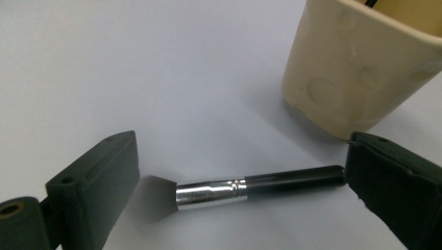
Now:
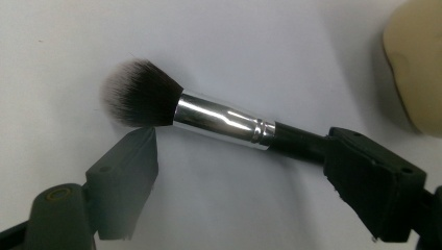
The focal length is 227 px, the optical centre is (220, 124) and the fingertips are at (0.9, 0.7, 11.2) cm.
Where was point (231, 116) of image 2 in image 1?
[213, 185]
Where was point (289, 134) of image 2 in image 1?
[257, 180]
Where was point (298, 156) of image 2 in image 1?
[273, 193]
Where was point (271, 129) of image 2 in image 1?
[243, 183]
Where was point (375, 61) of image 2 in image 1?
[291, 112]
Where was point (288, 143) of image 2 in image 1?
[259, 187]
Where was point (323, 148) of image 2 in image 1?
[291, 178]
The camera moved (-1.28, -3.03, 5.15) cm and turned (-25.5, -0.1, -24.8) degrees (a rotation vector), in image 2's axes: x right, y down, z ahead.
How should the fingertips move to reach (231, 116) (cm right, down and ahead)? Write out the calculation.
Same point in image 1: (213, 185)
Lens distortion: small
With the camera's turn undone = (213, 185) rotated by (25.5, 0.1, 24.8) degrees = (211, 77)
Disparity in y = 77 - 116 = -39 px
Pixels from centre = 77 - 124 = -47 px
Depth = (focal length * move down - pixels from centre * move ahead) / disparity = (227 * (-3.03) - (-47) * 5.15) / (-39) = (-687.81 - (-242.05)) / (-39) = -445.76 / (-39) = 11.4 cm
Right of the camera = (x - centre x) * depth / focal length = (231 - 220) * 11.4 / 227 = 0.6 cm
Down from the camera = (y - centre y) * depth / focal length = (116 - 124) * 11.4 / 227 = -0.4 cm
Offset = (right, down, depth) - fingertips = (0.6, -0.4, 11.4) - (0.9, 0.7, 11.2) = (-0.3, -1.1, 0.2) cm
Would the fingertips close on that exact spot? yes
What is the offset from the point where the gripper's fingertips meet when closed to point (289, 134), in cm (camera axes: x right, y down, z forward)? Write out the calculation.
Same point in image 1: (257, 180)
Lens distortion: small
With the camera's turn undone = (257, 180) rotated by (25.5, 0.1, 24.8) degrees = (252, 91)
Disparity in y = 91 - 134 = -43 px
Pixels from centre = 91 - 124 = -33 px
Depth = (focal length * move down - pixels from centre * move ahead) / disparity = (227 * (-3.03) - (-33) * 5.15) / (-43) = (-687.81 - (-169.95)) / (-43) = -517.86 / (-43) = 12.0 cm
Right of the camera = (x - centre x) * depth / focal length = (289 - 220) * 12.0 / 227 = 3.6 cm
Down from the camera = (y - centre y) * depth / focal length = (134 - 124) * 12.0 / 227 = 0.5 cm
Offset = (right, down, depth) - fingertips = (3.6, 0.5, 12.0) - (0.9, 0.7, 11.2) = (2.7, -0.2, 0.8) cm
Would the fingertips close on that exact spot? maybe
